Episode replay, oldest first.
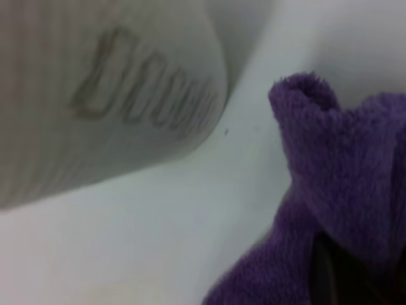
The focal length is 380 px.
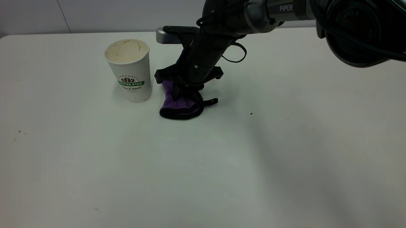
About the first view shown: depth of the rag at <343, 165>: 3.9 in
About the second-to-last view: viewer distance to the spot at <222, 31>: 5.8 in
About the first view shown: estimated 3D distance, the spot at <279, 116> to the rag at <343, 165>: 0.8 in
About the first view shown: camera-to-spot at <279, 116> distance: 4.2 in
